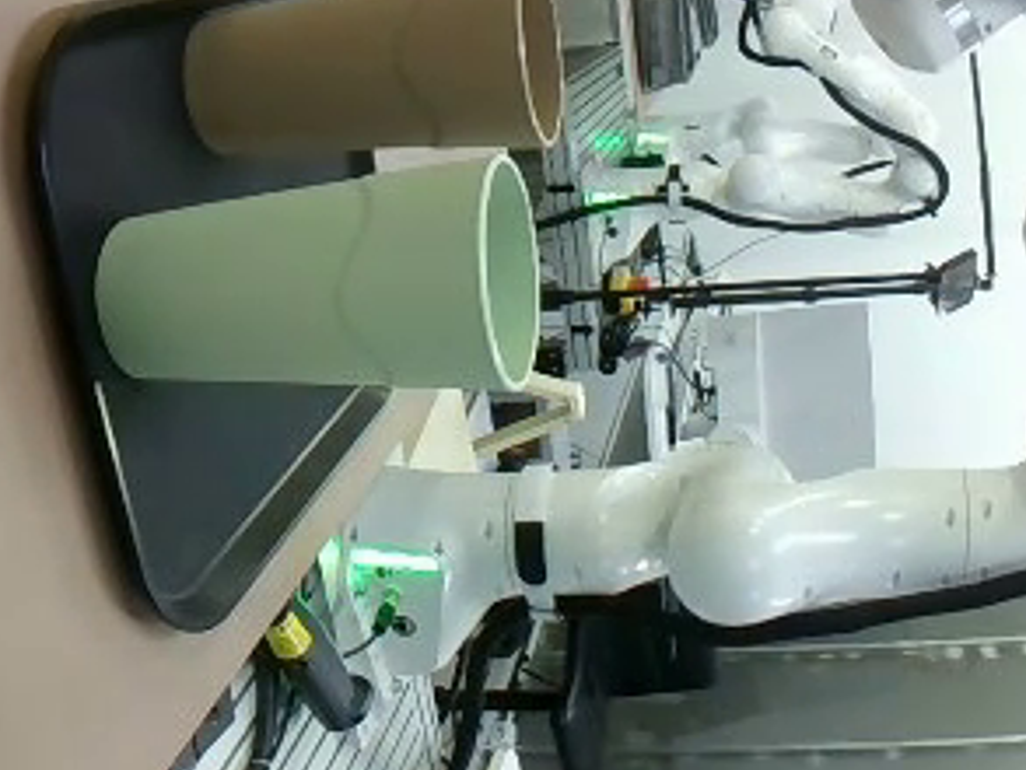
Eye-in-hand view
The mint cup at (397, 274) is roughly 0.07 m across.
